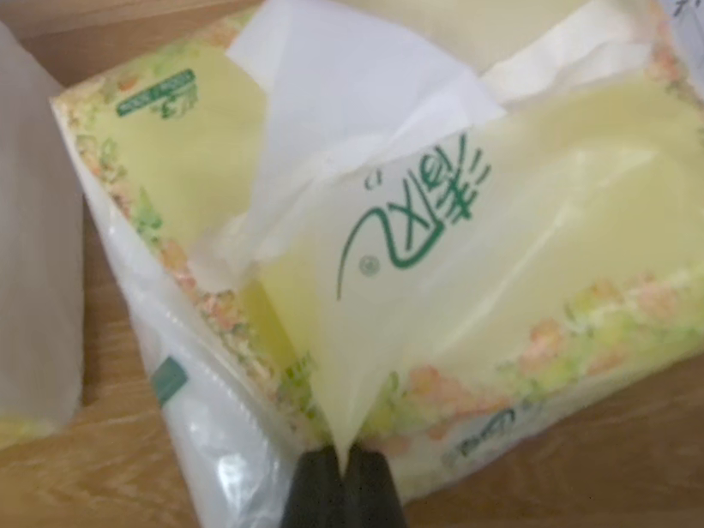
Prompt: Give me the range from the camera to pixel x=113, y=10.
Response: around 201 mm

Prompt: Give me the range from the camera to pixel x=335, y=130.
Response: around 106 mm

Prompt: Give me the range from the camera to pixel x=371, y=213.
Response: around 101 mm

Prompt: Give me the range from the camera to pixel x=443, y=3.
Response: around 112 mm

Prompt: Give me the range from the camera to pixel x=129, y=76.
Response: around 127 mm

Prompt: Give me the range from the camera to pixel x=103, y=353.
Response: around 158 mm

